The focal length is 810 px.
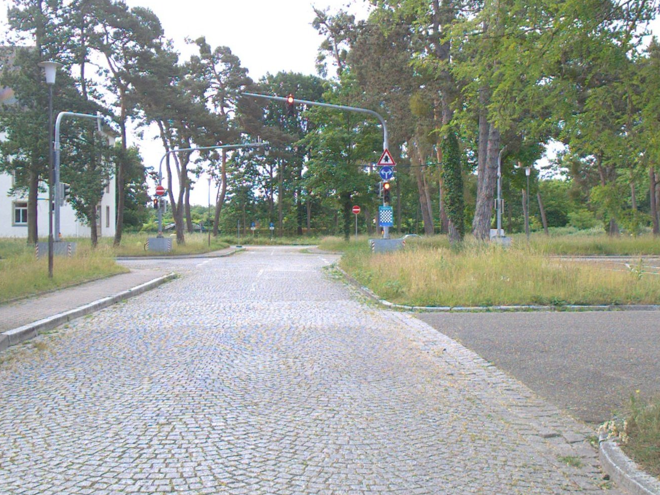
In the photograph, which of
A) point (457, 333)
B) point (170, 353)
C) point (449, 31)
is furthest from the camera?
point (457, 333)

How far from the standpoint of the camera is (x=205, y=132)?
56.4 m

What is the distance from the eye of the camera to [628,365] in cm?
932

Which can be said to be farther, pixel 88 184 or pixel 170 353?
pixel 88 184

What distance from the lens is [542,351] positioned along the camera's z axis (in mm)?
10465

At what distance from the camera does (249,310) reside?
15.4m

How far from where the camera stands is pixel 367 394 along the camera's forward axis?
25.3 ft

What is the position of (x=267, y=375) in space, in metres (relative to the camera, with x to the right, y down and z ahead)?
(-0.66, 1.29, 8.59)

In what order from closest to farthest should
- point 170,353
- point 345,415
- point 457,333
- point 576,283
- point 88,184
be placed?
1. point 345,415
2. point 170,353
3. point 457,333
4. point 576,283
5. point 88,184

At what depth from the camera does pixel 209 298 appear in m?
18.7

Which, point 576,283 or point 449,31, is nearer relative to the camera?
point 449,31

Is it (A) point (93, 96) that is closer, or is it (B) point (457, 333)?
(B) point (457, 333)

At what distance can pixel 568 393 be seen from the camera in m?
8.10

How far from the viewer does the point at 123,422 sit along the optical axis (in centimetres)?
657

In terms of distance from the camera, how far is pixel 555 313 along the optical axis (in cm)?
1521

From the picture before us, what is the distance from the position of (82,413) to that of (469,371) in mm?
4485

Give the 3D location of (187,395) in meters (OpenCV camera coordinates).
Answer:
(-1.32, 1.30, 7.50)

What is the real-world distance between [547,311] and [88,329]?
8722mm

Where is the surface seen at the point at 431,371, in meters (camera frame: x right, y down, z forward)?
(1.14, 1.33, 9.17)

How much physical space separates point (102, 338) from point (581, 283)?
10.9 metres

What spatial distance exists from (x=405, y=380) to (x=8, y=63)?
167 ft

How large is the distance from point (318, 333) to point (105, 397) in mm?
4946

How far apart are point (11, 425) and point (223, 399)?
179cm
